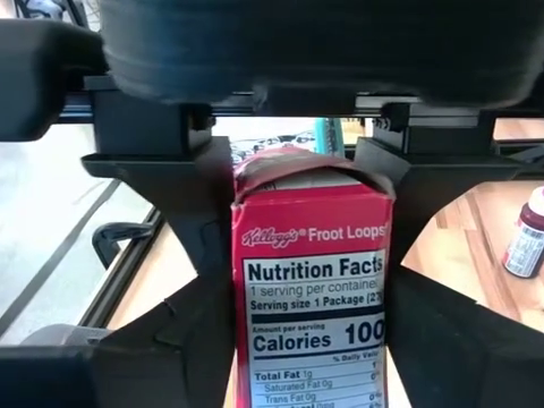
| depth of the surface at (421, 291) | 80 mm |
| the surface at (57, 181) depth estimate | 2276 mm |
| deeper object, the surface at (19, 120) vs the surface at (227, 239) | The surface at (227, 239) |
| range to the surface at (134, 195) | 2071 mm |
